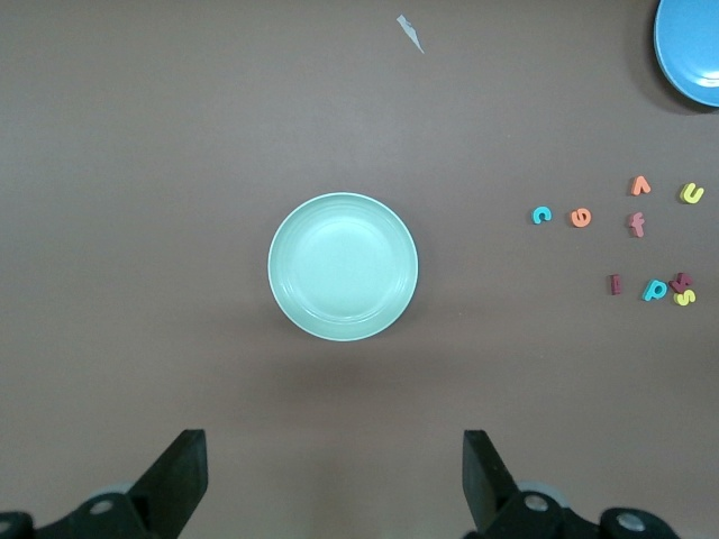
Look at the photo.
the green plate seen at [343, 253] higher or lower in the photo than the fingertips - higher
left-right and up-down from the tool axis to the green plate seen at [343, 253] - 0.7 in left, 2.1 in up
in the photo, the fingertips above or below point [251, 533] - above
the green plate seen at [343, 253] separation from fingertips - 17.1 in
